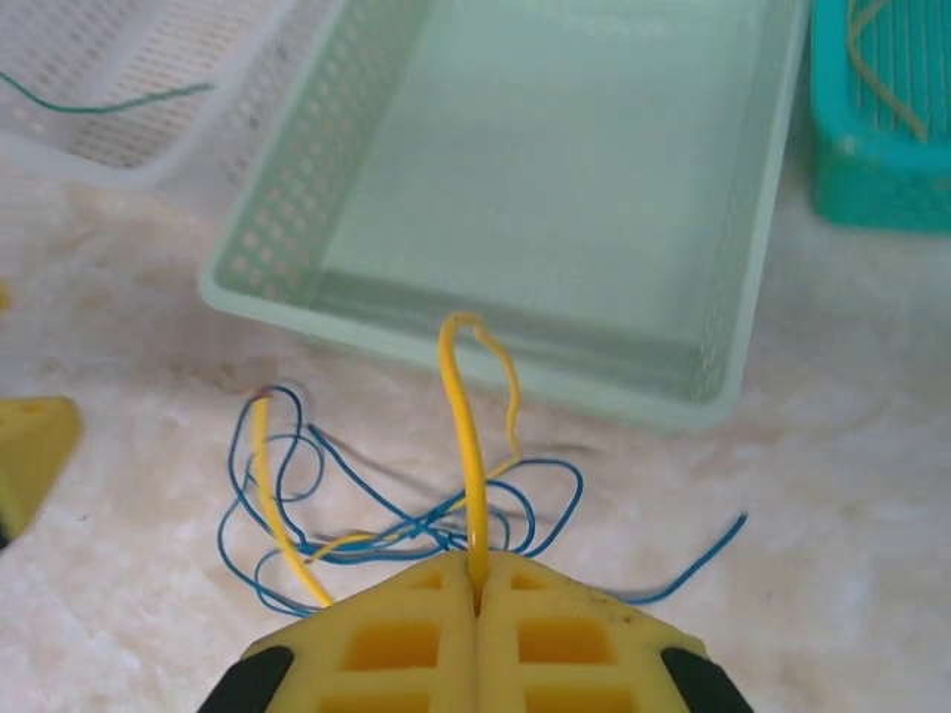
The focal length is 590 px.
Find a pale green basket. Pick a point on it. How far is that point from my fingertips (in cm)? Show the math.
Where the fingertips would meet: pixel (479, 583), depth ≈ 9.3 cm
Pale green basket: pixel (559, 174), depth ≈ 36.9 cm
Ahead = object depth - fingertip depth = 36.9 - 9.3 = 27.6 cm
Right of the fingertips ≈ 5.2 cm
Down from the fingertips ≈ -15.4 cm
Total distance = √(ahead² + right² + down²) = √(27.6² + 5.2² + (-15.4)²) = 32.0 cm
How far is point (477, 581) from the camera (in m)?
0.080
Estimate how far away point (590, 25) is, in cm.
40.6
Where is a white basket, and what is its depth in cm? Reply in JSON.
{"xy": [80, 52], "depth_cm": 44.6}
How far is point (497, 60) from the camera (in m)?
0.409
